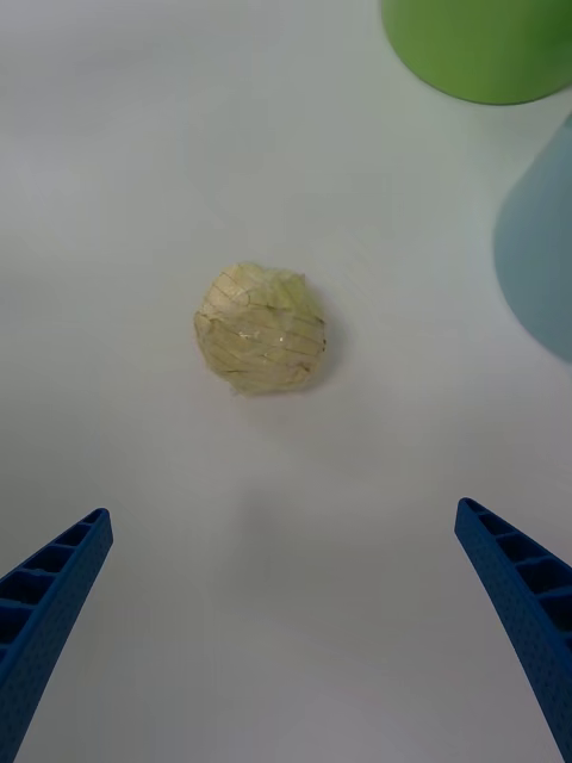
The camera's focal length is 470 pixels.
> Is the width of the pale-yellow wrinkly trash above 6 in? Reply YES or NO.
NO.
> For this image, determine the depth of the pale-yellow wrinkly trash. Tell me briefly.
About 8.4 in from the camera.
